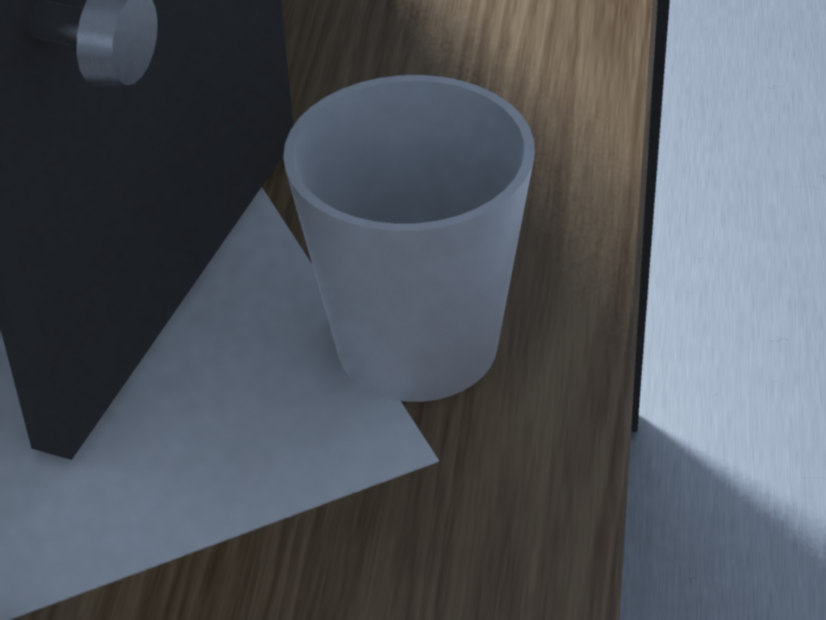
- Is the spot at pixel [337, 472] more than 1.3 m from where the picture was taken?
A. No B. Yes
- A.
- Is the cup @ [419, 276] more than 0.67 m from where the picture was taken?
A. Yes B. No
- B.
- Is the spot at pixel [519, 139] more than 0.22 m from where the picture was taken?
A. No B. Yes
- B.
- Is the spot at pixel [486, 596] more than 1.1 m from where the picture was taken?
A. No B. Yes
- A.
- Is the spot at pixel [160, 261] more than 0.3 m from where the picture was taken?
A. No B. Yes
- B.
